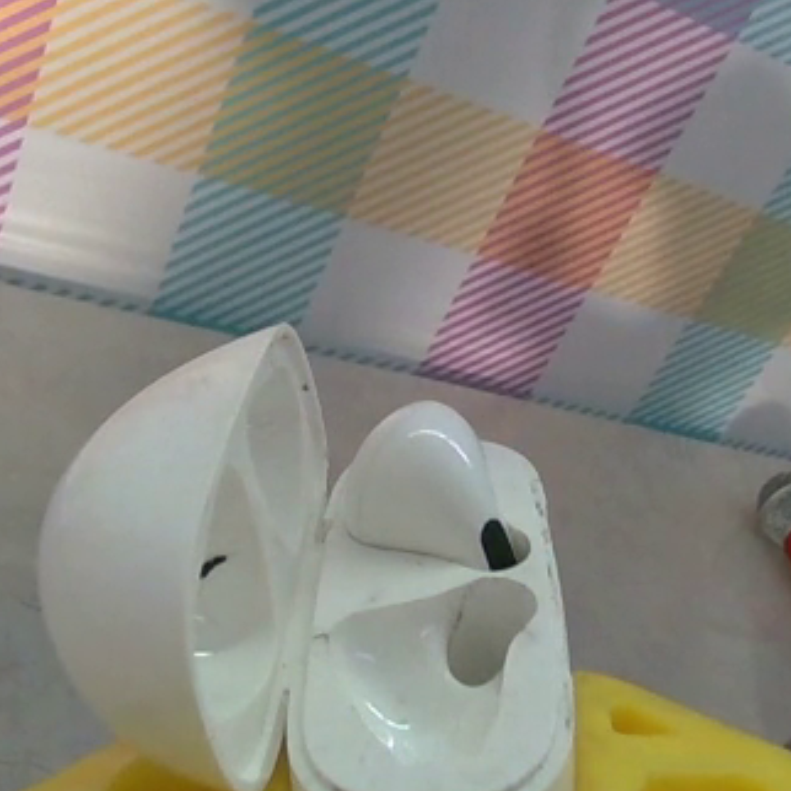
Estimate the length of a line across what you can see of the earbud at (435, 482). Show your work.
Real span: about 1.3 cm
Edges: (421, 554), (451, 409)
Span in the image = sqrt((451 - 421)^2 + (554 - 409)^2) = 148 px
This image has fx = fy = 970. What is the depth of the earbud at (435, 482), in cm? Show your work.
Distance = focal length * real span / span in the image = 970 * 1.3 / 148 = 8.5 cm
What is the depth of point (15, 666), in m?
0.330
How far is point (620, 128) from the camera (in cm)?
57.1
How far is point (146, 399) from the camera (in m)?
0.075
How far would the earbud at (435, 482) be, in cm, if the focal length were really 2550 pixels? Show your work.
Distance = focal length * real span / span in the image = 2550 * 1.3 / 148 = 22.4 cm
